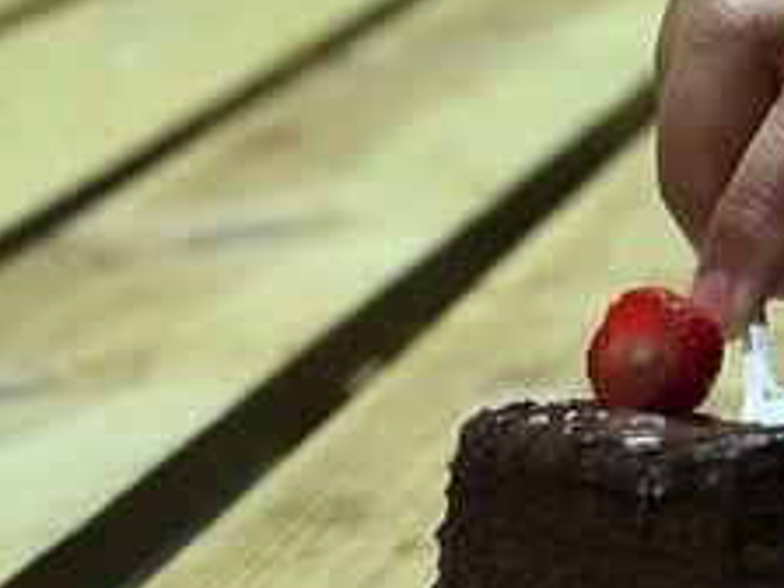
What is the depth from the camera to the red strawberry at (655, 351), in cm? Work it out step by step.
Edges: (586, 350), (724, 350)
Physical size across the line of sight ≈ 2.0 cm
Size in pixels = 724 − 586 = 138 px
Focal length ≈ 5010 px
Depth = focal length × physical size / size in pixels = 5010 × 2.0 / 138 = 72.6 cm
